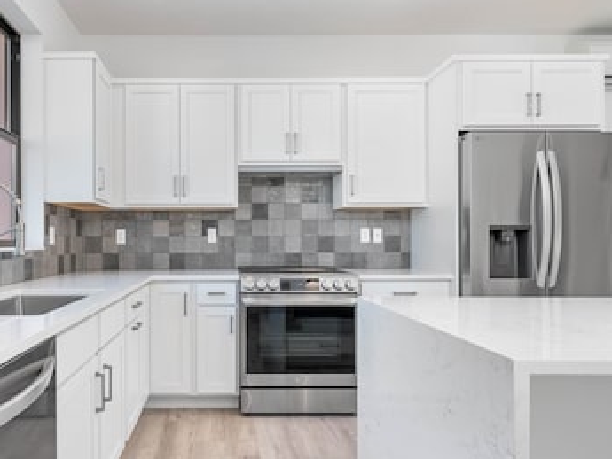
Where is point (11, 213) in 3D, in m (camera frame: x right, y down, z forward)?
(-1.63, -0.09, 2.67)

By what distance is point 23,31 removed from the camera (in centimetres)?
287

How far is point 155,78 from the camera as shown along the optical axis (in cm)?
370

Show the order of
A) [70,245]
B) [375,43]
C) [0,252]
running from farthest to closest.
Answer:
[375,43] > [70,245] > [0,252]

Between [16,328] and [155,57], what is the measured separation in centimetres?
316

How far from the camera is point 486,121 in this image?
3.55 metres

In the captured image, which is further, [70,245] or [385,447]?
[70,245]

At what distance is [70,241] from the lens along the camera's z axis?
3555 mm

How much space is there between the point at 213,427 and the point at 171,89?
7.52 feet

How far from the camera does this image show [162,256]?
3946 mm

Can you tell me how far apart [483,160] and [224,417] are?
2254 millimetres

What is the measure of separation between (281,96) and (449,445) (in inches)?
115

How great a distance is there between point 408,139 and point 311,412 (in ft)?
6.51

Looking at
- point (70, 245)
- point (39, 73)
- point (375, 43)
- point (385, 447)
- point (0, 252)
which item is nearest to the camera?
point (385, 447)

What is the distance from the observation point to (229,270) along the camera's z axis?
3933mm

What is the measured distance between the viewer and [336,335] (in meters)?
3.39

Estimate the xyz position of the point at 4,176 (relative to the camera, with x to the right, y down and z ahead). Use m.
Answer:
(-1.76, -0.31, 2.82)

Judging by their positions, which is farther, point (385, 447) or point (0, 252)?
point (0, 252)

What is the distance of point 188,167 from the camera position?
3.64 metres

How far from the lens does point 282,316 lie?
3330mm

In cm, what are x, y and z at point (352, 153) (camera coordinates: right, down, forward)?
(30, -54, 380)

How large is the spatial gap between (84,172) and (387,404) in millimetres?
2286

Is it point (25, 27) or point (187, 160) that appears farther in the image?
point (187, 160)
